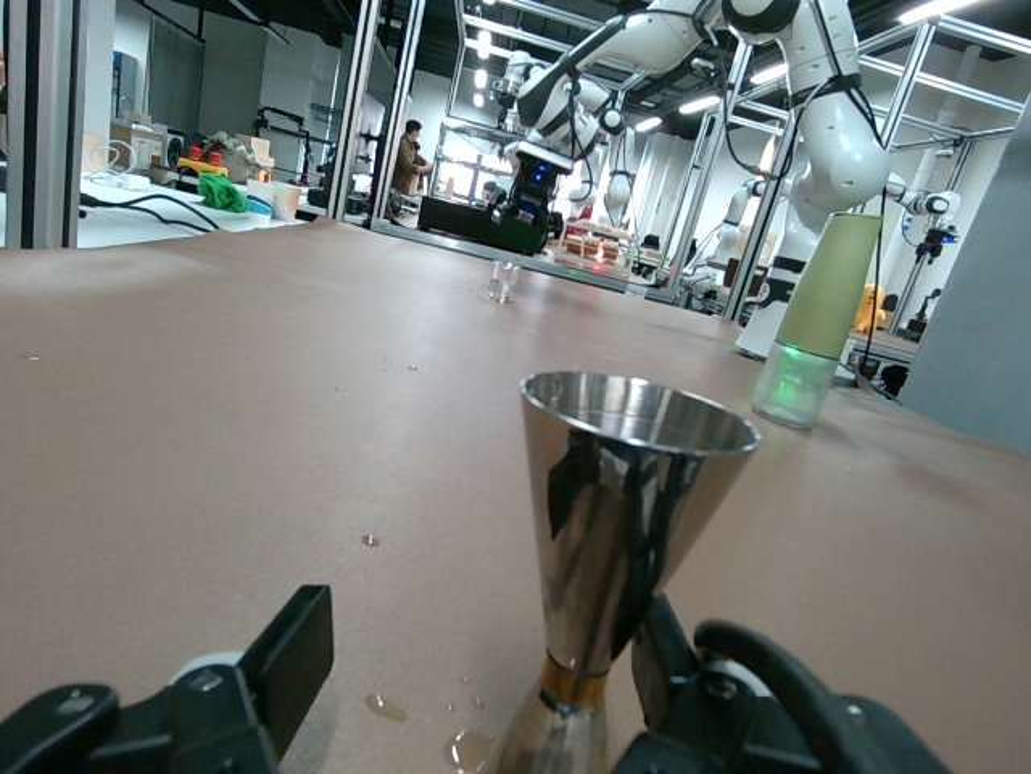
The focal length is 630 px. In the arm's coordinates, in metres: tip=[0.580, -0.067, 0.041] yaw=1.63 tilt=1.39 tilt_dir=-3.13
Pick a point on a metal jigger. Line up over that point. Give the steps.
Metal jigger: at (635, 460)
Going straight down, the gripper lands at: (450, 760)
Gap right in the picture: about 0.016 m
Gap up in the picture: about -0.039 m (measured parallel to the ground, though from here the point appears above the landing spot)
Picture right, in the arm's axes = (cos(yaw), sin(yaw)) = (cos(1.63), sin(1.63)) = (-0.059, 0.998)
Picture up, in the arm's axes = (-sin(yaw), cos(yaw)) = (-0.998, -0.059)
Move = gap right * picture right + gap up * picture up = 0.016 * (-0.059, 0.998) + (-0.039) * (-0.998, -0.059) = (0.038, 0.018) m
Goal = tip + move = (0.580, -0.067) + (0.038, 0.018) = (0.618, -0.049) m
Distance to move = sqrt(0.038^2 + 0.018^2) = 0.042 m
Lined up before moving (within 0.02 m)? 0.042 >= 0.02, so no
